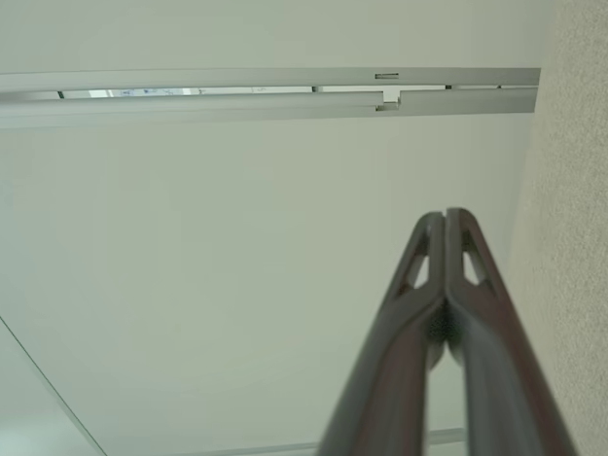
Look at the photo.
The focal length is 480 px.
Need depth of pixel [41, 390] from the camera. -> 123.8 centimetres
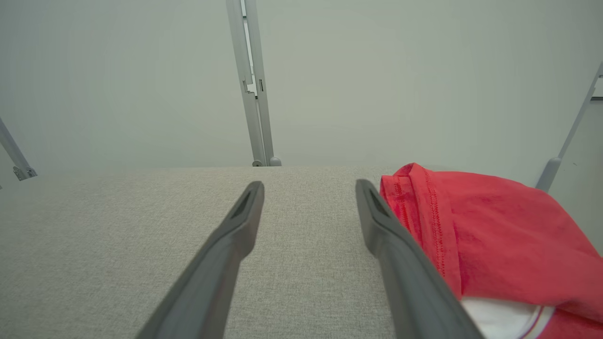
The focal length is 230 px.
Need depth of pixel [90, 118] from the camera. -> 80.4 centimetres
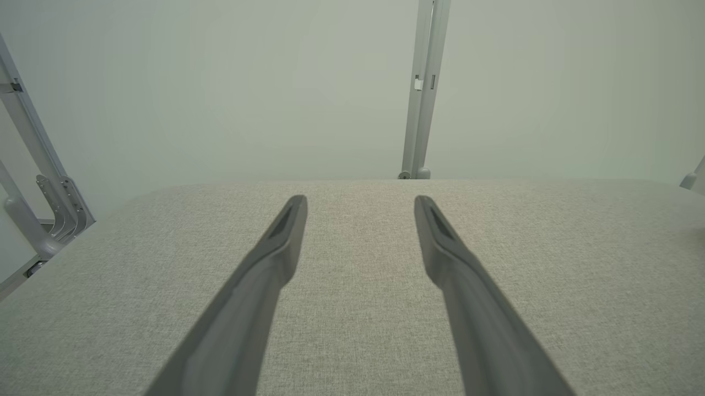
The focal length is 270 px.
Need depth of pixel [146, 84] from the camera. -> 64.7 centimetres
